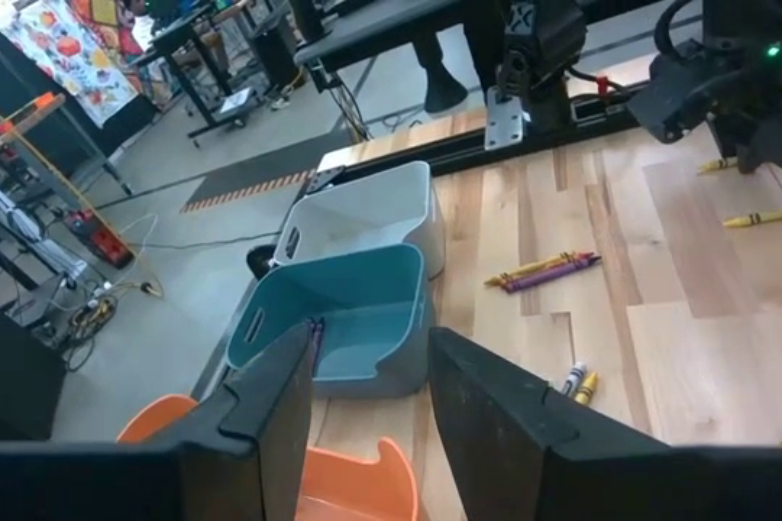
<question>A vertical line starts at the photo's centre and slides sideways. To cross the yellow crayon located at 590,385 before reaching a side edge, which way should it slide, left or right?</question>
<answer>right</answer>
<question>If the image were cropped to keep only x >= width / 2, would the purple crayon located at 558,272 be cut out?</question>
<answer>no</answer>
<question>From the camera's own point of view, is the purple crayon located at 558,272 toward its left or right?</question>
<answer>right</answer>
